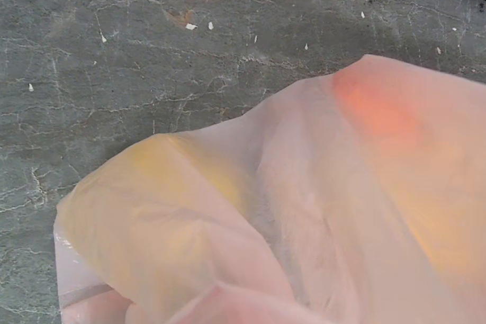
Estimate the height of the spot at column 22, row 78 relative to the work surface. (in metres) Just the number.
0.000
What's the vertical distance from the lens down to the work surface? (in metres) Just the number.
0.241
